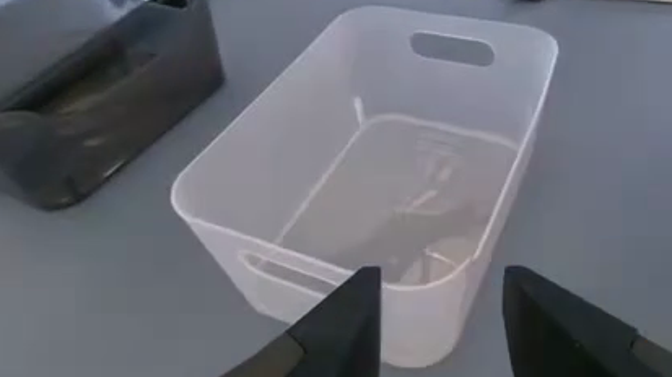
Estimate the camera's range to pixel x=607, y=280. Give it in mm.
Somewhere near 261 mm.

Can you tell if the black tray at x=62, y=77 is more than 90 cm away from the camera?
no

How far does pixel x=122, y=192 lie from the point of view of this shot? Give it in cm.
About 37.3 cm.

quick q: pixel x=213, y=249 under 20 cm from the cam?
no

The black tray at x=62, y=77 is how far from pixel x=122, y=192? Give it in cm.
About 15.7 cm, straight-line.

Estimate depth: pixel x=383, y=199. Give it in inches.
I'd estimate 12.9 in.

